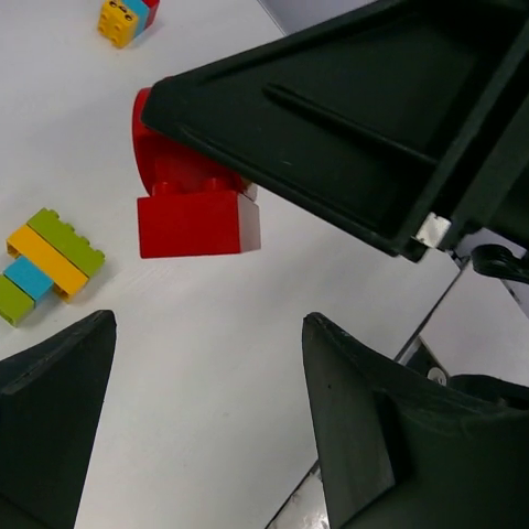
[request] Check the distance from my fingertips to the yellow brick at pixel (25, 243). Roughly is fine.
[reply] My estimate: 0.22 metres.
